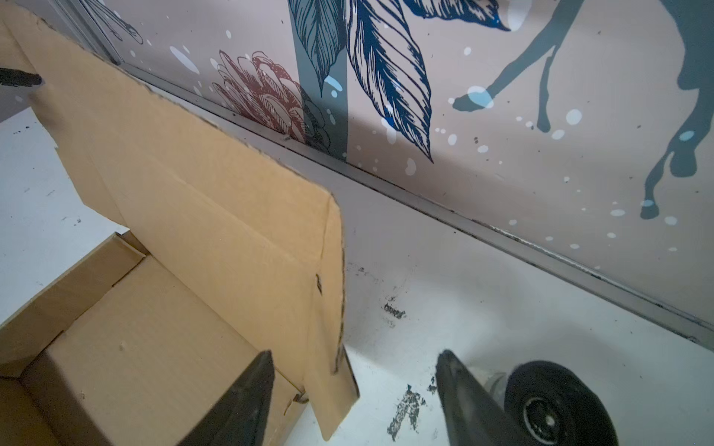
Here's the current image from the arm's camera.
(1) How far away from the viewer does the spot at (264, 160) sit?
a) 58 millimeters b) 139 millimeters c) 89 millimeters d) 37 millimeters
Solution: c)
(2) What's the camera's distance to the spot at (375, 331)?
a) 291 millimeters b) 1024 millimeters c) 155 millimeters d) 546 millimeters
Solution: a)
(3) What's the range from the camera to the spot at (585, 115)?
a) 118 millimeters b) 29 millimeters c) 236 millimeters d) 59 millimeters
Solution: c)
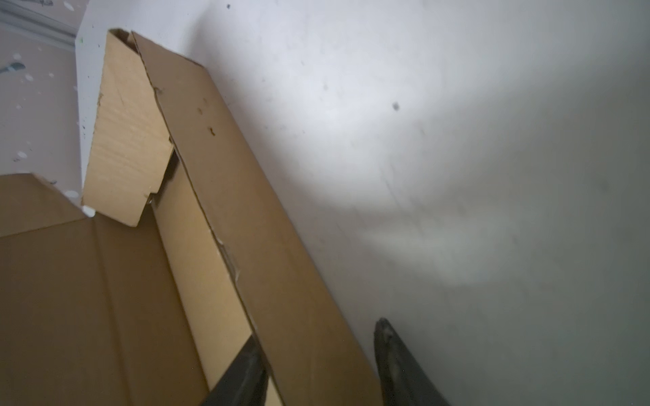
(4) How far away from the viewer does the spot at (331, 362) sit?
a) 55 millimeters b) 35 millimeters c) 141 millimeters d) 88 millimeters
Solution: d)
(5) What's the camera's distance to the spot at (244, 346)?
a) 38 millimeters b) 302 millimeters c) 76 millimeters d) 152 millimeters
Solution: c)
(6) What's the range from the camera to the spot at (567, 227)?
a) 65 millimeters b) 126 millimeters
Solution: a)
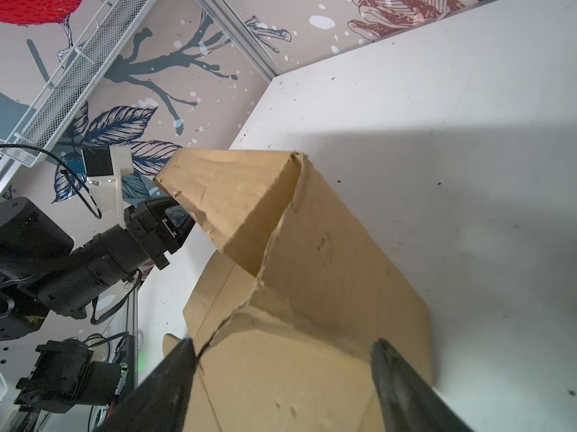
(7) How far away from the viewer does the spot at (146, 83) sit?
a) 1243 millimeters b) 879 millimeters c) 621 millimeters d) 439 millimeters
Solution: c)
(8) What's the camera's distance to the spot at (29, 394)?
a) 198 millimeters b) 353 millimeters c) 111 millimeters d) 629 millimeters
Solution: b)
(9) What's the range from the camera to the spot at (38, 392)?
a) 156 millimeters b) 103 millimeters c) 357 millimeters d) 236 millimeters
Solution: c)
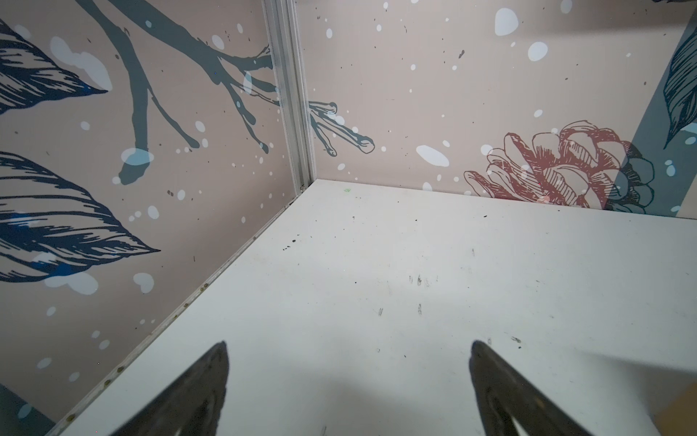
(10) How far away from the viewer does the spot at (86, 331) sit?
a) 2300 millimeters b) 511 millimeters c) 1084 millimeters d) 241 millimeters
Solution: d)
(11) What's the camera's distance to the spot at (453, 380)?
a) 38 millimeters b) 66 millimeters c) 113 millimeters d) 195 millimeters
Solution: d)
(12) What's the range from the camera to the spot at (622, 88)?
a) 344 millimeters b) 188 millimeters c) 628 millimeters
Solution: a)
